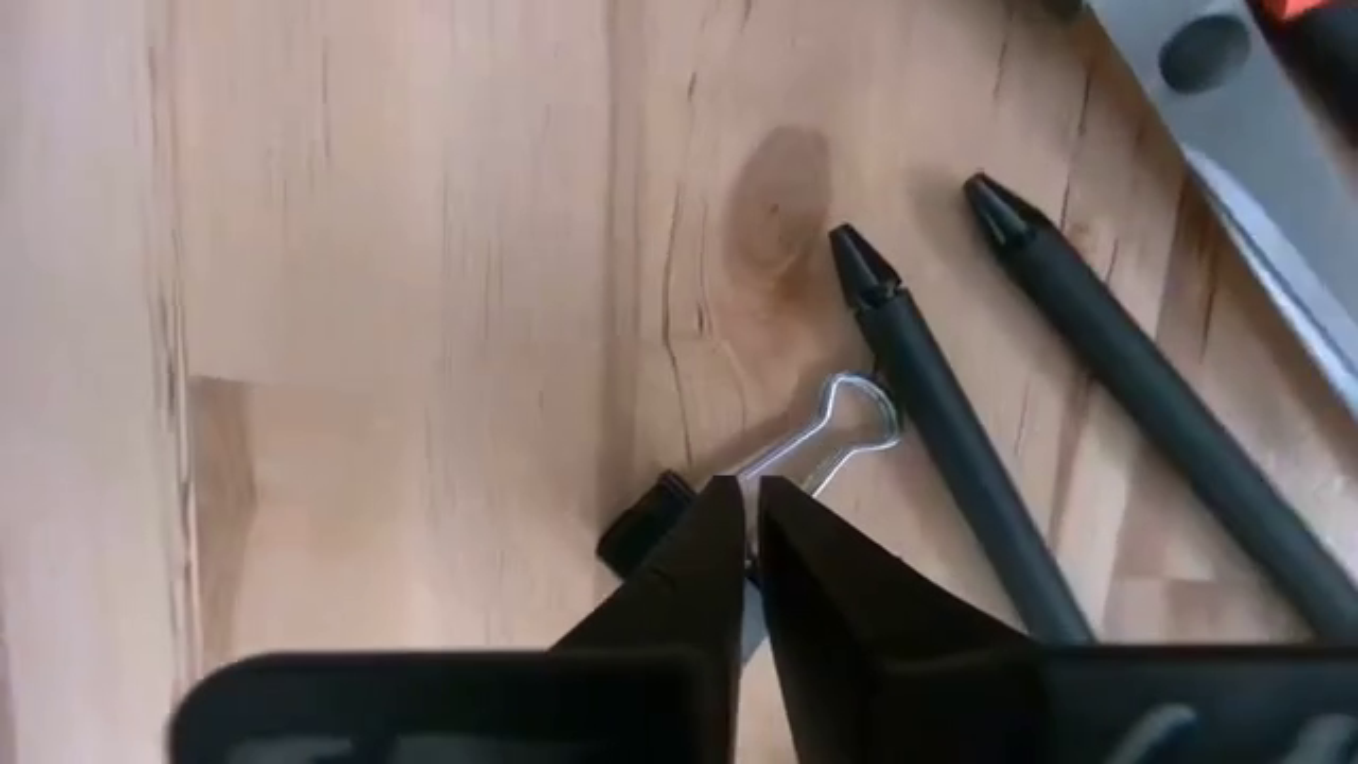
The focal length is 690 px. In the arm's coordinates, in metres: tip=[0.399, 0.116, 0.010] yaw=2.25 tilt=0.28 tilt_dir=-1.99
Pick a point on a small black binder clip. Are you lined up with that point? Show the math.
Small black binder clip: at (635, 521)
Going straight down, the gripper lands at: (761, 482)
Offset right in the picture ≈ -0.023 m
Offset up in the picture ≈ -0.007 m
Picture right, in the arm's axes = (cos(yaw), sin(yaw)) = (cos(2.25), sin(2.25)) = (-0.628, 0.778)
Picture up, in the arm's axes = (-sin(yaw), cos(yaw)) = (-0.778, -0.628)
Move = offset right * picture right + offset up * picture up = -0.023 * (-0.628, 0.778) + (-0.007) * (-0.778, -0.628) = (0.020, -0.013) m
Target = tip + move = (0.399, 0.116) + (0.020, -0.013) = (0.419, 0.103) m
Distance to move = sqrt(0.020^2 + (-0.013)^2) = 0.024 m
Lined up (within 0.02 m)? 0.024 >= 0.02, so no
